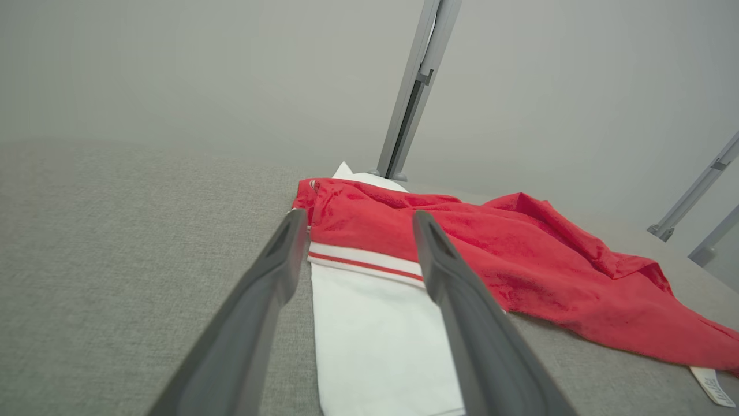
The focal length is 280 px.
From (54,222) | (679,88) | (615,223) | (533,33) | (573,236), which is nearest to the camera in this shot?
(54,222)

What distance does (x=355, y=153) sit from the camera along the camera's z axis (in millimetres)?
710

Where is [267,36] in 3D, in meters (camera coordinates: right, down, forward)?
(-0.200, -0.321, 0.550)

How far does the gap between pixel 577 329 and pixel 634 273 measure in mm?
151

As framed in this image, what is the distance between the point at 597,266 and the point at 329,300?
31.2 centimetres

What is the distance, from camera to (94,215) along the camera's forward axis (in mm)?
233

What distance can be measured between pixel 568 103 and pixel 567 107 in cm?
1.2

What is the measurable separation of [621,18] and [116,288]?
97.6 centimetres

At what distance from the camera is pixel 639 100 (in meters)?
0.725

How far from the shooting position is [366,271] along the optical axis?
0.230 meters

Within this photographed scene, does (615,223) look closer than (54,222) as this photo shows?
No

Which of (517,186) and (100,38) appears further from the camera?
(517,186)

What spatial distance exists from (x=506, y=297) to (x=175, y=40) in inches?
27.27

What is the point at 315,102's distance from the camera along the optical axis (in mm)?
631

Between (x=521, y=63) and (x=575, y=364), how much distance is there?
64.9 centimetres

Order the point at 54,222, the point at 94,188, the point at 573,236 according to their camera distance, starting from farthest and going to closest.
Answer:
1. the point at 573,236
2. the point at 94,188
3. the point at 54,222

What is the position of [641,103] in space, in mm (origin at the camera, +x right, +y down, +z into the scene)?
(733, -259, 728)

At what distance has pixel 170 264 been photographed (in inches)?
8.10

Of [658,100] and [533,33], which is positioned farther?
[658,100]

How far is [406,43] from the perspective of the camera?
0.591 m

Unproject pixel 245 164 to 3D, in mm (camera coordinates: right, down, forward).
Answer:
(-162, -46, 369)

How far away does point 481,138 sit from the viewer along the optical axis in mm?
737

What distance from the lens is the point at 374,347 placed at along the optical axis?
18.6cm
